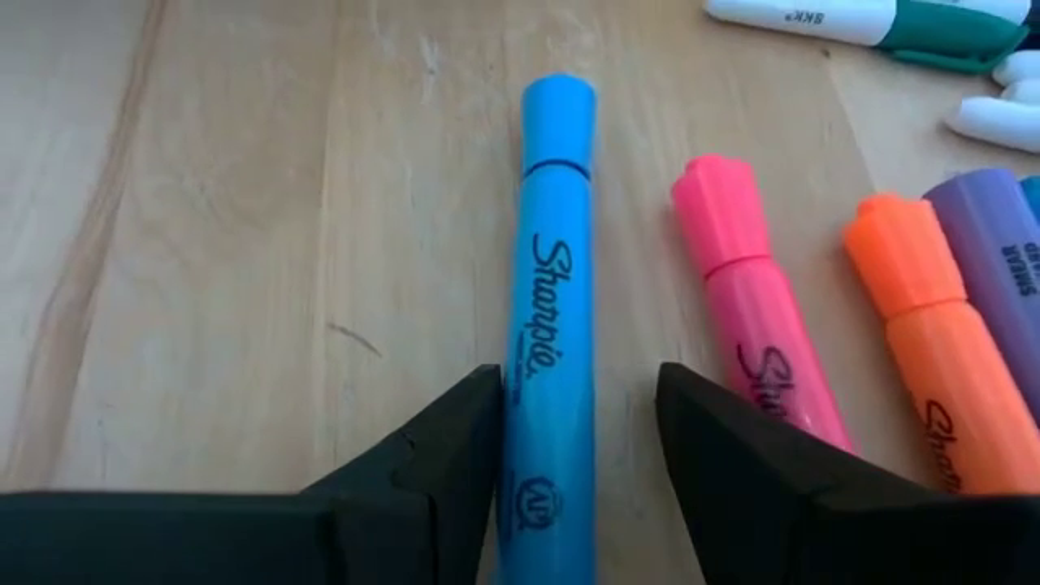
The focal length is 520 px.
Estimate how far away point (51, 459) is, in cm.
8.8
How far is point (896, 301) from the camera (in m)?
0.107
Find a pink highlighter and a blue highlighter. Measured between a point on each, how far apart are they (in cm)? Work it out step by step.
Pink highlighter: pixel (751, 309), depth ≈ 10.1 cm
Blue highlighter: pixel (551, 293), depth ≈ 9.7 cm
Offset across the image ≈ 3.9 cm
Depth offset = 10.1 - 9.7 = 0.4 cm
Straight-line distance = √(offset across the image² + depth offset²) = √(3.9² + 0.4²) = 3.9 cm
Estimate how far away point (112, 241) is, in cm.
10.4
